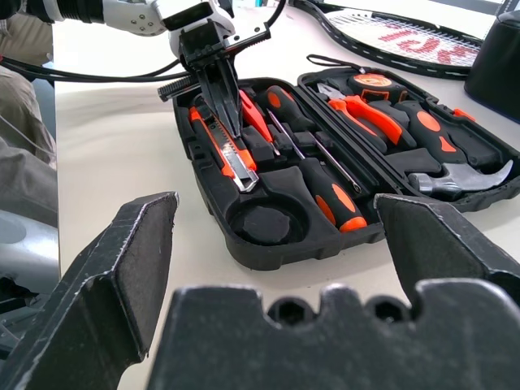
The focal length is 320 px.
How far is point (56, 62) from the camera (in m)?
0.442
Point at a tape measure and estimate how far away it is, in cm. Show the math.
Pixel: (372, 87)
Opposite edges: (349, 86), (405, 89)
Size in the image = √((405 − 349)² + (89 − 86)²) = 56 px
Physical size ≈ 6.5 cm
Distance = focal length × physical size / size in the image = 320 × 6.5 / 56 = 37.1 cm
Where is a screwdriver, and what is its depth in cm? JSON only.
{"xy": [335, 202], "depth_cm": 23.7}
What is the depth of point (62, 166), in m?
0.282
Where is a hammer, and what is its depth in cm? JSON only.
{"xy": [461, 179], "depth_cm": 27.0}
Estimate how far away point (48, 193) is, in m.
0.703
